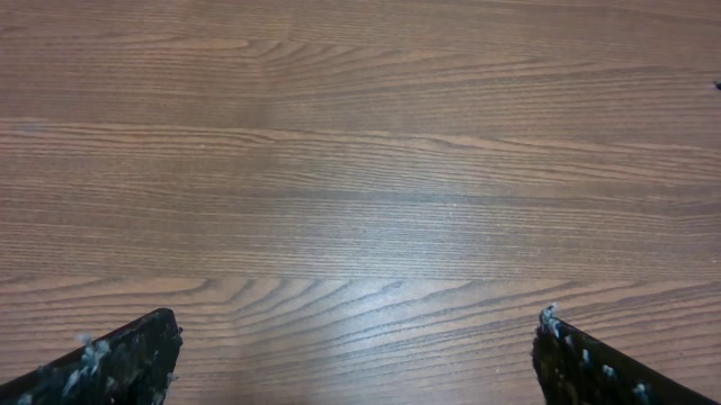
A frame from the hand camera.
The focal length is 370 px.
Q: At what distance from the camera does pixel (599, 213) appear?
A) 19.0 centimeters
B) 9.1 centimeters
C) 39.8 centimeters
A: C)
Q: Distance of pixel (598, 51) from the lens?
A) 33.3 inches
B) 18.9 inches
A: B)
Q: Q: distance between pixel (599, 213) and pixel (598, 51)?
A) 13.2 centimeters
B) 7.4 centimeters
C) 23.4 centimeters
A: C)
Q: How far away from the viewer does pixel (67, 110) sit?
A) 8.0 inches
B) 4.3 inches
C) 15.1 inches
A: C)
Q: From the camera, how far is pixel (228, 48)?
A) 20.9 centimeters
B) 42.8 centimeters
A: B)
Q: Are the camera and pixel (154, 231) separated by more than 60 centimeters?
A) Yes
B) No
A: B)
